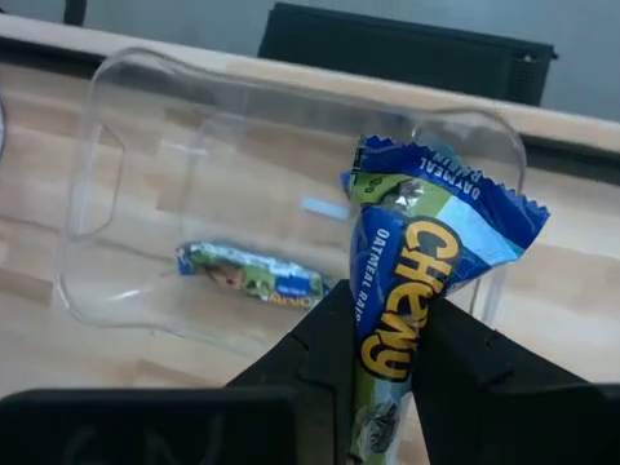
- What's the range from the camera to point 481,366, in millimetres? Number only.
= 62
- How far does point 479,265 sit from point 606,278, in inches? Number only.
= 10.5
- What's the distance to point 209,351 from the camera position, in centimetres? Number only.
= 36.5
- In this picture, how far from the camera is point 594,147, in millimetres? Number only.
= 275
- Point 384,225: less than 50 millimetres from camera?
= No.
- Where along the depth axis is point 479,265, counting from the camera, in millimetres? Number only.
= 88
